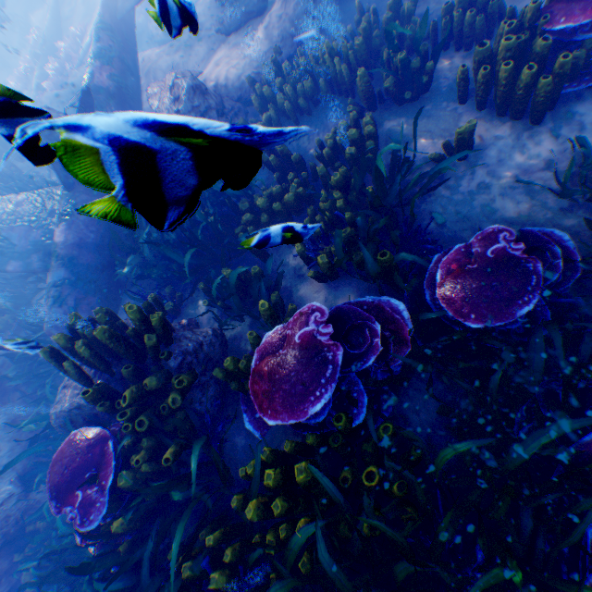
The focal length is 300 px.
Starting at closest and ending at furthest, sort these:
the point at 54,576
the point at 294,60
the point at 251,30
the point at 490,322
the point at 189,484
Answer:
the point at 490,322 → the point at 189,484 → the point at 54,576 → the point at 294,60 → the point at 251,30

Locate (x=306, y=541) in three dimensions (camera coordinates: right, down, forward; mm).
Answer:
(84, 1948, 2348)

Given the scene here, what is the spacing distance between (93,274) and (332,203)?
5060 millimetres

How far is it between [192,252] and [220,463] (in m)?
3.44

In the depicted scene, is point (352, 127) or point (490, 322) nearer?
point (490, 322)

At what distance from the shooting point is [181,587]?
8.69 ft

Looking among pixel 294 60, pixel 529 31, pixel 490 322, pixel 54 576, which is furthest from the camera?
pixel 294 60

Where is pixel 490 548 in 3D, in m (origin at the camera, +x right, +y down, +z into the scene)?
(1.32, 1.71, 2.01)

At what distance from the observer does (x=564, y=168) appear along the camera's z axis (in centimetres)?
344

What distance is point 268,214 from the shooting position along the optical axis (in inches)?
193

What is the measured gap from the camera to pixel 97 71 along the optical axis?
688 cm

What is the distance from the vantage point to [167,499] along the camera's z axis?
3.42m

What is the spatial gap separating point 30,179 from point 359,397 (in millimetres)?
14134

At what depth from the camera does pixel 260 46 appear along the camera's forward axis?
6355mm

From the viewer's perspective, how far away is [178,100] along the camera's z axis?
5793 millimetres

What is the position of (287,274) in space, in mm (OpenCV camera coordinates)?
(-137, -339, 4613)

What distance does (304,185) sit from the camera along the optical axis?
4844mm

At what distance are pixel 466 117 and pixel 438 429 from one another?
4.25 meters

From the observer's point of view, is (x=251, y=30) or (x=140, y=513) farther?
(x=251, y=30)

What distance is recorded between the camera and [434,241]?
135 inches

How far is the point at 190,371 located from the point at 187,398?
1.22 ft

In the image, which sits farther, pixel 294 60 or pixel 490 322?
pixel 294 60

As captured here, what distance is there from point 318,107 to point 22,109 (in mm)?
5507
